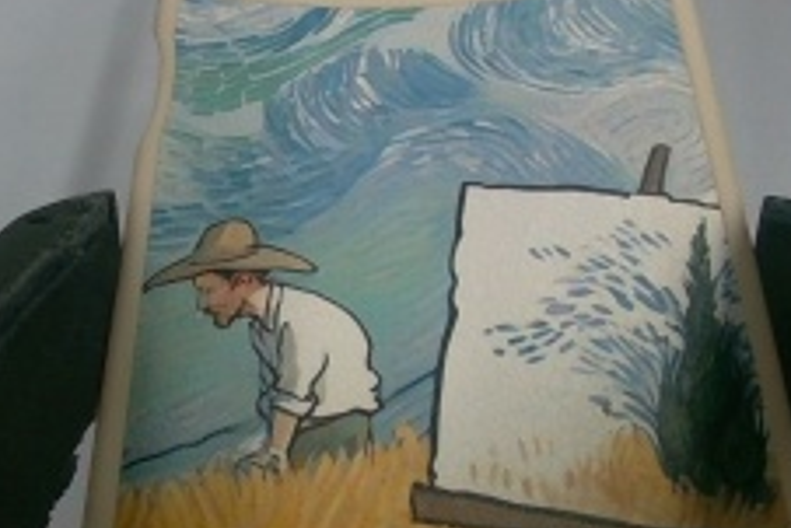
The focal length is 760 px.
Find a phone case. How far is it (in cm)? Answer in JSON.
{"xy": [442, 407], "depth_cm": 7.6}
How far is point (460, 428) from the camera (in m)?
0.075
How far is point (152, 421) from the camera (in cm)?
7.6
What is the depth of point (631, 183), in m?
0.086
